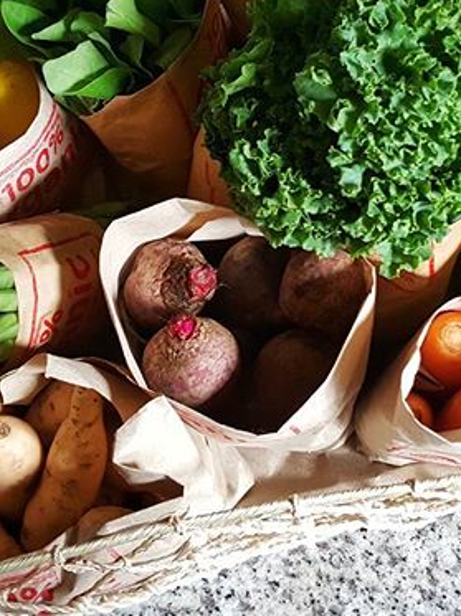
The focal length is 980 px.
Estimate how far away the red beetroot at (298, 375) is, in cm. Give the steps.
Edge pixels: (330, 341), (255, 427)
Actual size ≈ 9.5 cm
Apparent size = √((330 − 255)² + (427 − 341)²) = 114 px
Depth = focal length × actual size / apparent size = 980 × 9.5 / 114 = 81.7 cm
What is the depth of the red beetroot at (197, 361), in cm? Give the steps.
Edge pixels: (141, 361), (240, 361)
Actual size ≈ 8.0 cm
Apparent size = 240 − 141 = 99 px
Depth = focal length × actual size / apparent size = 980 × 8.0 / 99 = 79.2 cm
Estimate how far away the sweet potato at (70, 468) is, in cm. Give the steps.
Edge pixels: (92, 390), (30, 550)
Actual size ≈ 14.4 cm
Apparent size = √((92 − 30)² + (550 − 390)²) = 172 px
Depth = focal length × actual size / apparent size = 980 × 14.4 / 172 = 82.0 cm
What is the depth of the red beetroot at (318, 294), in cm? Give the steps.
Edge pixels: (278, 289), (369, 289)
Actual size ≈ 7.5 cm
Apparent size = 369 − 278 = 91 px
Depth = focal length × actual size / apparent size = 980 × 7.5 / 91 = 80.8 cm
